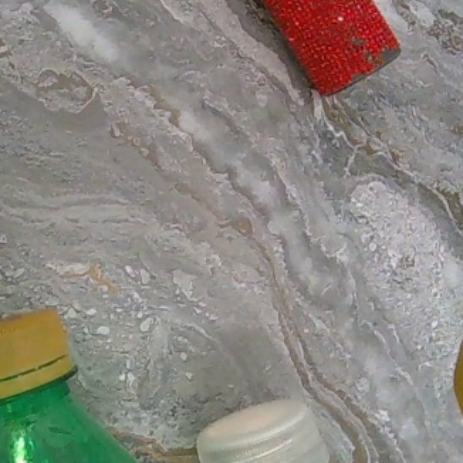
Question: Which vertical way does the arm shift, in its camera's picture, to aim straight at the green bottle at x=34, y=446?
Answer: Down

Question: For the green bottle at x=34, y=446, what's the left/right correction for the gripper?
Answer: Left 3.4 cm

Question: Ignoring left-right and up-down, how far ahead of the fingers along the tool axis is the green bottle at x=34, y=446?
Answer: 2.3 cm

